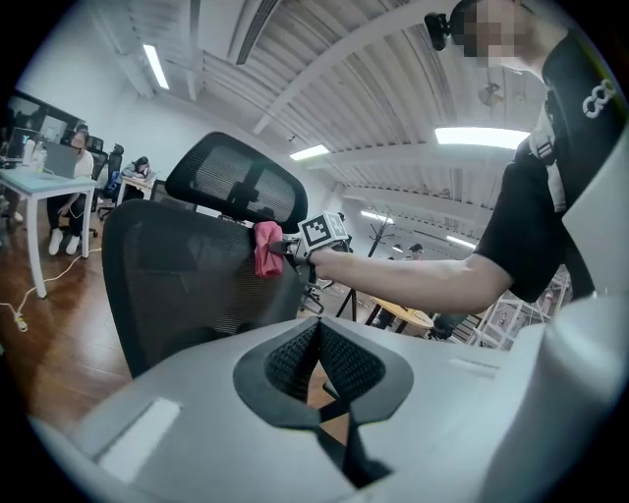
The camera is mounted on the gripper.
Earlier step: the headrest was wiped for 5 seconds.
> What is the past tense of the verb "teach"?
Taught
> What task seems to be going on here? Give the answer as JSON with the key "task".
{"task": "wiping an office chair with a cloth"}
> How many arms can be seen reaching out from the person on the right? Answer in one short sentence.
One arm can be seen reaching out.
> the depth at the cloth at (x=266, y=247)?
36.6cm
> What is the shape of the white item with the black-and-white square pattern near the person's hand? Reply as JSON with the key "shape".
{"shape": "cube"}
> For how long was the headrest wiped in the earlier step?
5 seconds
